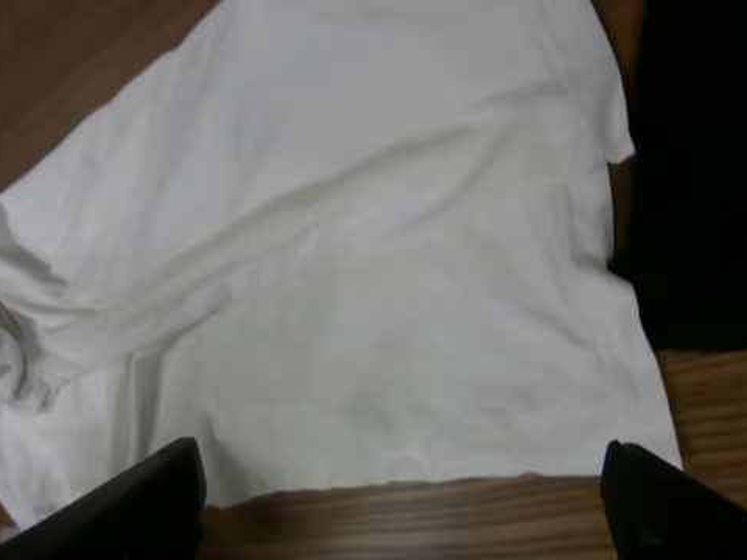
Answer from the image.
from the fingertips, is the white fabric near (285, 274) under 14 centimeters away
No
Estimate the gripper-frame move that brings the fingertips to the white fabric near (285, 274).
8.4 centimeters to the left, 6.1 centimeters down, 22.4 centimeters forward
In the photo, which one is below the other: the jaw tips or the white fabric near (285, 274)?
The jaw tips
